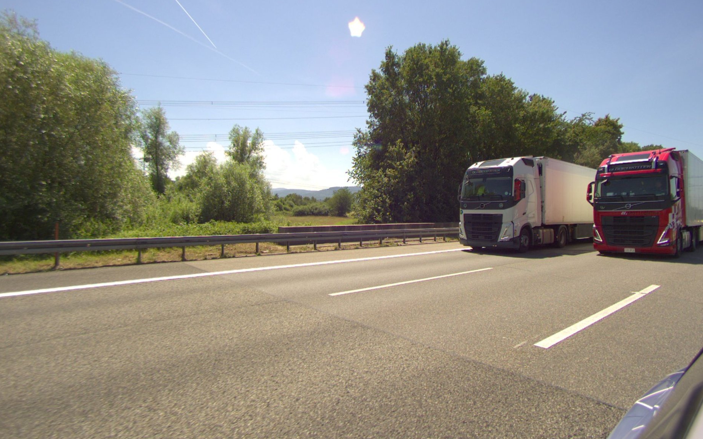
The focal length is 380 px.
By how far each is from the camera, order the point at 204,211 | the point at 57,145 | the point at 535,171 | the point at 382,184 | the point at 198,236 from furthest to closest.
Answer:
the point at 204,211 > the point at 382,184 > the point at 535,171 > the point at 57,145 > the point at 198,236

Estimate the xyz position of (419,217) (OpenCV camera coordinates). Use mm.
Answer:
(5003, -137, 27781)

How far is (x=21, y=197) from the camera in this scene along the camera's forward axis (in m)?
13.0

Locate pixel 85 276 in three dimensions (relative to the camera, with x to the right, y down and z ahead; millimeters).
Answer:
(-6212, 1291, 8737)

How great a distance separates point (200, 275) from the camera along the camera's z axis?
8925mm

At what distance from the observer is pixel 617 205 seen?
1430 cm

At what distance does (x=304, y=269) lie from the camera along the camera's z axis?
992 cm

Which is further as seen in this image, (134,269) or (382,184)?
(382,184)

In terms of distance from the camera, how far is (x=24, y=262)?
10.4 metres

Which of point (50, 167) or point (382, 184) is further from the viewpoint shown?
point (382, 184)

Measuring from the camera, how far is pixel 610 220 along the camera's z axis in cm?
1447

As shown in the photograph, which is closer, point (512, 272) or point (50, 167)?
point (512, 272)

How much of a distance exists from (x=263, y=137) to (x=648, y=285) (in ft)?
156

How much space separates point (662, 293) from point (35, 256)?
16534 mm

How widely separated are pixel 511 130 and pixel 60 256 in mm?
32183

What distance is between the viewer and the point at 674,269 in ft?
33.4

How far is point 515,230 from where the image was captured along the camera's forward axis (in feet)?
48.7

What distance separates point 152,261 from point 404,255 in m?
8.13

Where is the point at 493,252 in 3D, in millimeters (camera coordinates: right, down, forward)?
(5468, 1232, 14659)

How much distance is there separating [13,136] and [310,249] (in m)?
11.7

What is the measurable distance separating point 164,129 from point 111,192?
2907 cm

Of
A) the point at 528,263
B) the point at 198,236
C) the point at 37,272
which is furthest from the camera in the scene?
the point at 198,236

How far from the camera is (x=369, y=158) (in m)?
34.3
